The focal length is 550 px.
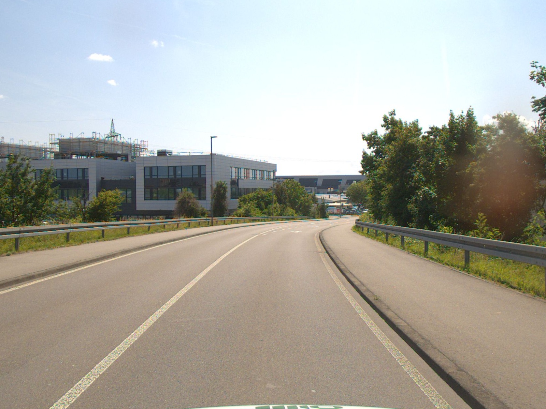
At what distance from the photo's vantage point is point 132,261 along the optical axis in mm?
15478

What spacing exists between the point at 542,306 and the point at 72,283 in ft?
27.3

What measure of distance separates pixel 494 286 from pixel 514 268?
2.09 m

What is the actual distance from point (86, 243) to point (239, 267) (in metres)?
9.58

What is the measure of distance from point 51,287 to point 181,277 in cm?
275

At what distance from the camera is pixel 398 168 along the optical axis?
1477 inches

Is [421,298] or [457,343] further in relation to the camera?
[421,298]

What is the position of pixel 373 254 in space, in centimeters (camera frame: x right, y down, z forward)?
(315, 148, 1723)

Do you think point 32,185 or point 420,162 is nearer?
point 32,185

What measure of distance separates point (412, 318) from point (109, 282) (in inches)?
249

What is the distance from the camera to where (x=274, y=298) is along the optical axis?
9.29 meters

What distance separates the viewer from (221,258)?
16.8m

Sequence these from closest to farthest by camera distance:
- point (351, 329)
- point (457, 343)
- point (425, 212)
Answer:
point (457, 343), point (351, 329), point (425, 212)

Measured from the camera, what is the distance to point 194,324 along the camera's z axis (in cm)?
711

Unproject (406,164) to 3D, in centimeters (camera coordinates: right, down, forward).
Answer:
(875, -253, 3613)

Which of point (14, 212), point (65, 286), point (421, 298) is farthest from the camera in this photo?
point (14, 212)

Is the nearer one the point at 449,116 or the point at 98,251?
the point at 98,251

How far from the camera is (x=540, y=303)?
26.1 feet

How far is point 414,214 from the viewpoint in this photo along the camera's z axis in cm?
3162

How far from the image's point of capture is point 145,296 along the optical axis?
9269 millimetres

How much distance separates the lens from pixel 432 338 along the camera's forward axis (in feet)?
20.4

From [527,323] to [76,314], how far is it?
5916 millimetres

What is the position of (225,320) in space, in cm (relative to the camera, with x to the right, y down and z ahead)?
(-64, 149, 743)
